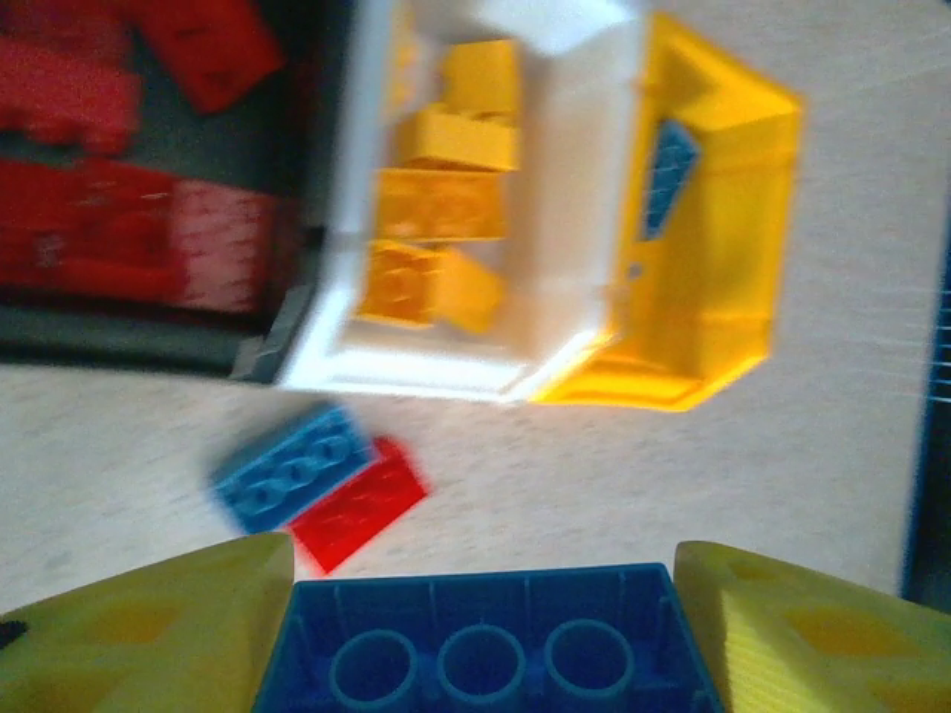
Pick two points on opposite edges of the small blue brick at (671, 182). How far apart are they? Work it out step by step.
Real span ≈ 5.8 cm
Opposite edges: (663, 226), (682, 126)
Span in the image = √((682 − 663)² + (226 − 126)²) = 102 px
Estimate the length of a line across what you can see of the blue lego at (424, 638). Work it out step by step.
Real span ≈ 5.4 cm
Opposite edges: (278, 638), (691, 638)
Span in the image = 691 − 278 = 413 px
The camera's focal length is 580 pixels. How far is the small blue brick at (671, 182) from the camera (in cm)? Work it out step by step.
Distance = focal length × real span / span in the image = 580 × 5.8 / 102 = 33.0 cm
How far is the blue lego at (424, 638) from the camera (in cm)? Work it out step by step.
Distance = focal length × real span / span in the image = 580 × 5.4 / 413 = 7.6 cm
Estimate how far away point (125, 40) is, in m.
0.206
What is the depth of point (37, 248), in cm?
18.7
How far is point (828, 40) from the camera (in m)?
0.436
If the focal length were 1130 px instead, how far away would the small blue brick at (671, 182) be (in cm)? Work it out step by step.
Distance = focal length × real span / span in the image = 1130 × 5.8 / 102 = 64.3 cm
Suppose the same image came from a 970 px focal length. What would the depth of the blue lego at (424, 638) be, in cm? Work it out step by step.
Distance = focal length × real span / span in the image = 970 × 5.4 / 413 = 12.7 cm
